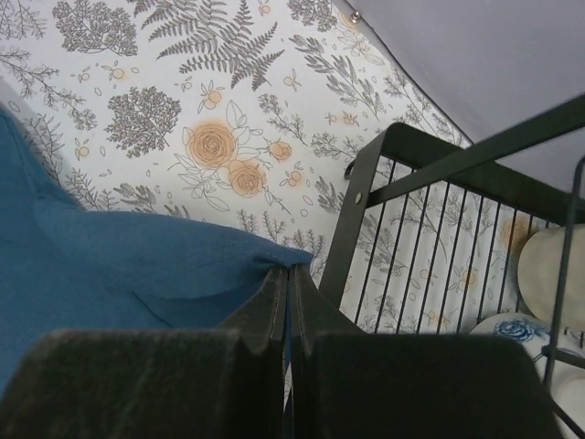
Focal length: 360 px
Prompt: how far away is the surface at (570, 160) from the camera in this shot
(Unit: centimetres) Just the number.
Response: 30.2

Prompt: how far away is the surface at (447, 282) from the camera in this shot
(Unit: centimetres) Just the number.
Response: 31.0

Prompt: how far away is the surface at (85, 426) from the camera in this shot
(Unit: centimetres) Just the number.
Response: 2.9

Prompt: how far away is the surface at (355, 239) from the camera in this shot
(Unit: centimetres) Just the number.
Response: 24.2

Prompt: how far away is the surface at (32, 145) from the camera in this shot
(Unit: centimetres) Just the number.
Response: 27.8

